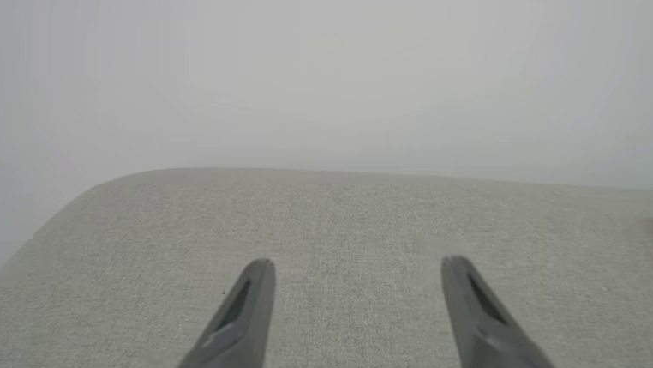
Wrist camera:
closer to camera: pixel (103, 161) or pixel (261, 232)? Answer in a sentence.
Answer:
Pixel (261, 232) is closer to the camera.
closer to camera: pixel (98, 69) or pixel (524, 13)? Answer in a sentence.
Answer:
Pixel (524, 13) is closer to the camera.
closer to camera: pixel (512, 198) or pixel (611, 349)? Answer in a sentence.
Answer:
Pixel (611, 349) is closer to the camera.
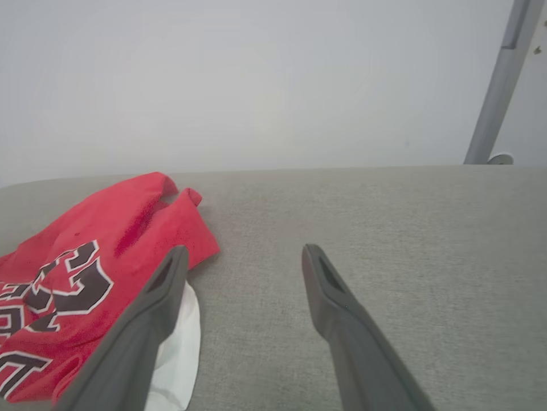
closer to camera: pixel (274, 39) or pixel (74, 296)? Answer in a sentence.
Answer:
Pixel (74, 296) is closer to the camera.
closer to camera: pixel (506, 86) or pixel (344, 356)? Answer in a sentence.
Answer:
Pixel (344, 356) is closer to the camera.
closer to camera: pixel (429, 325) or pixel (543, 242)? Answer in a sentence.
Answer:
Pixel (429, 325) is closer to the camera.
